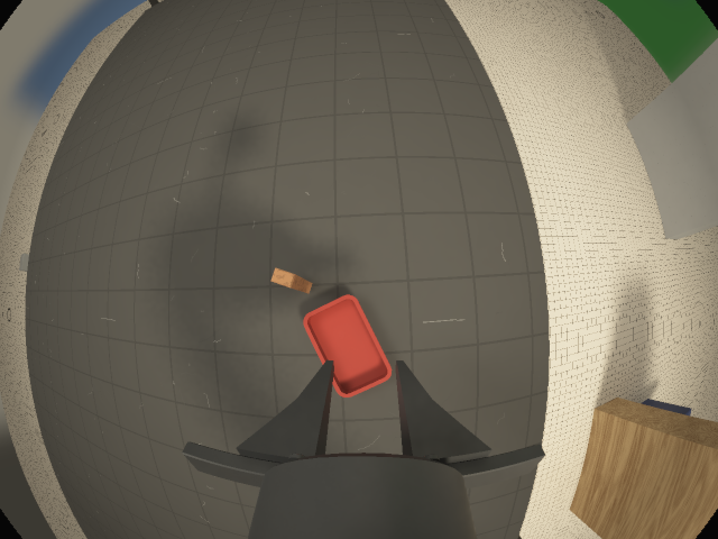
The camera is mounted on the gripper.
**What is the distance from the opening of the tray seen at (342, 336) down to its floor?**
Roughly 1.1 centimeters.

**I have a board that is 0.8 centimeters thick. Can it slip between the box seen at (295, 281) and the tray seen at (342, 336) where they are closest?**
Yes.

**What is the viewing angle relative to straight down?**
Roughly 9°.

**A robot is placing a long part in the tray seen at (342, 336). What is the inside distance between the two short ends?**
Roughly 6.7 centimeters.

